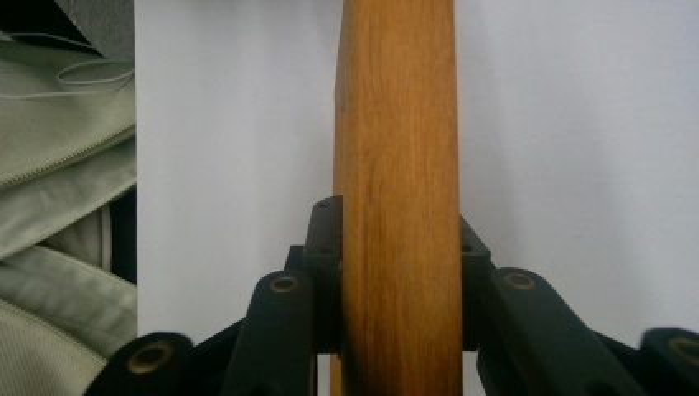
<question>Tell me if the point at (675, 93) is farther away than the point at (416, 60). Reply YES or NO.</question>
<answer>YES</answer>
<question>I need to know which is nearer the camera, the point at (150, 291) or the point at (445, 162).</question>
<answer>Looks like the point at (445, 162).</answer>
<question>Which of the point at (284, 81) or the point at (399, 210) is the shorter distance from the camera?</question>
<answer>The point at (399, 210), it seems.</answer>
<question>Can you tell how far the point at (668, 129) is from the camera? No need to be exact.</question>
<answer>Close to 8 inches.</answer>
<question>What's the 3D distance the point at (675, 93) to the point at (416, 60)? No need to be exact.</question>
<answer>I get 9 inches.</answer>
